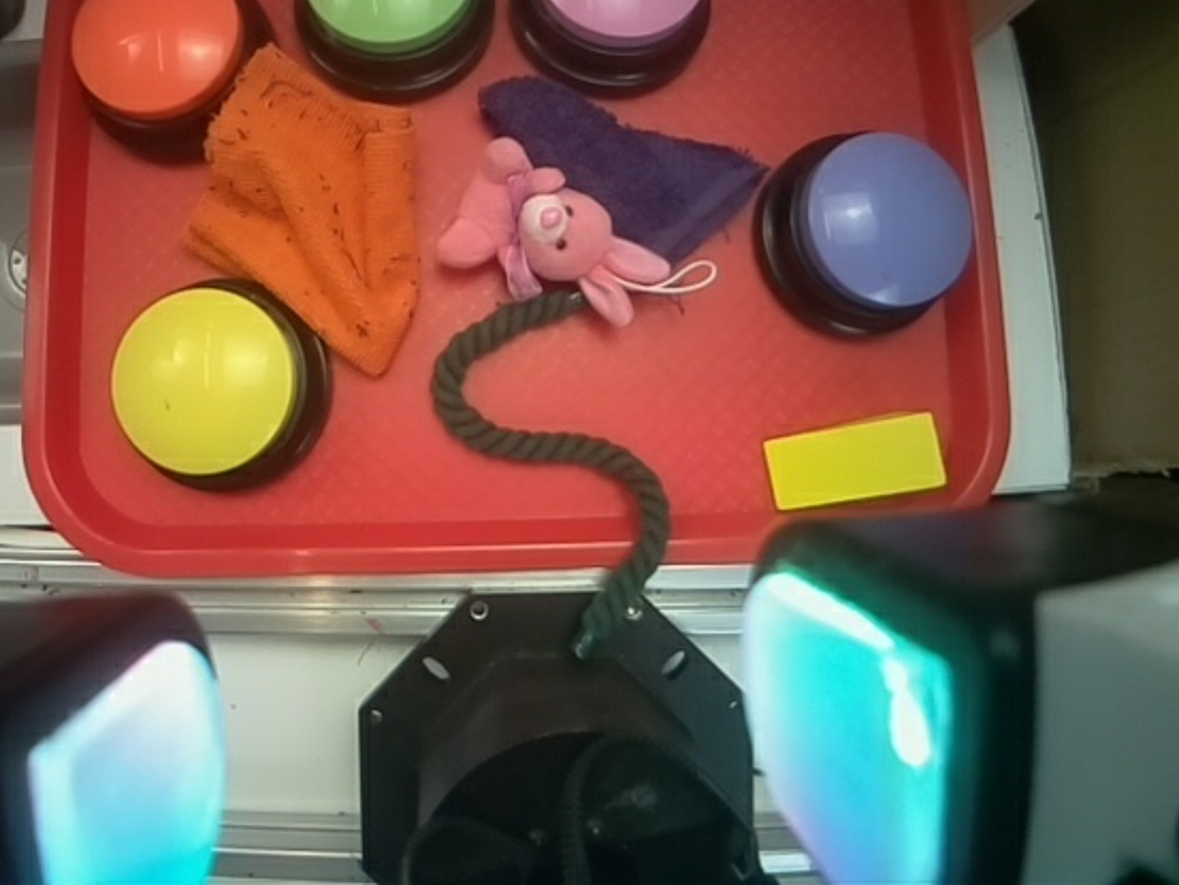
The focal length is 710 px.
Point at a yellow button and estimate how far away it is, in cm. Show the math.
Location: (207, 380)
Edges: (138, 446), (269, 315)
Apparent size = √((269 − 138)² + (446 − 315)²) = 185 px
Physical size ≈ 7.0 cm
Distance from the camera = focal length × physical size / apparent size = 710 × 7.0 / 185 = 26.9 cm
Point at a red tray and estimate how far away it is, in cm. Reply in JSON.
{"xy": [485, 512], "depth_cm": 29.4}
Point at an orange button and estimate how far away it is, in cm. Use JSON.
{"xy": [160, 41], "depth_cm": 27.1}
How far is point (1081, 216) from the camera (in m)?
0.30
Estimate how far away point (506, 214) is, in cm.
27.4
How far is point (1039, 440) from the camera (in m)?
0.31
